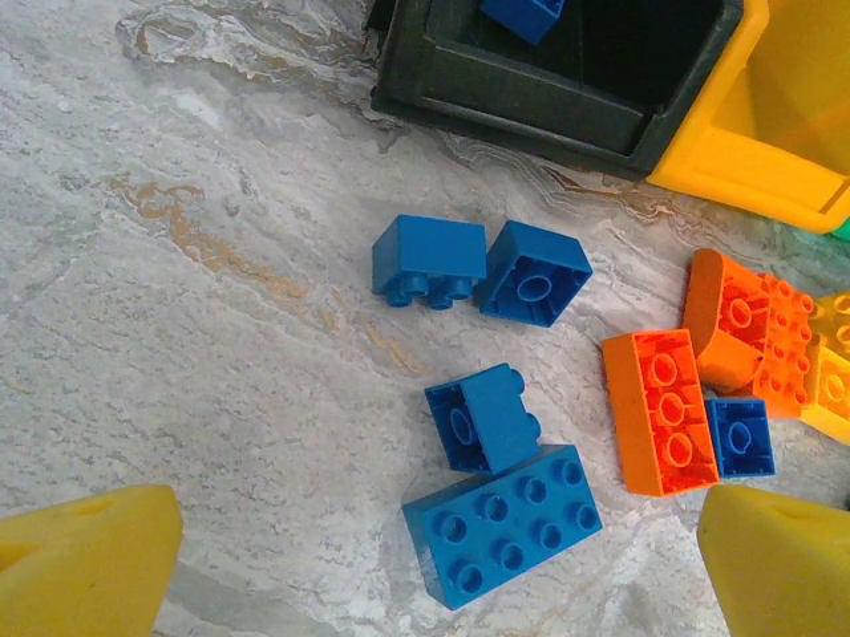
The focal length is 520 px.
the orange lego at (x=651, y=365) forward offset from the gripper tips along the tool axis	11.3 cm
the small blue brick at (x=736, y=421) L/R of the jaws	right
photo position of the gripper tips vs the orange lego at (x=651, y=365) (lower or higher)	lower
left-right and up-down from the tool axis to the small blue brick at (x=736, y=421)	right: 12.7 cm; down: 6.2 cm
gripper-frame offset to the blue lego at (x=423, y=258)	left: 0.5 cm; up: 1.7 cm; forward: 9.2 cm
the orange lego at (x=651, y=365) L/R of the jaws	right
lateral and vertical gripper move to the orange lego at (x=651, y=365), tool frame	right: 8.6 cm; down: 3.5 cm
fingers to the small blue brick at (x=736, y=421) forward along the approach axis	11.2 cm
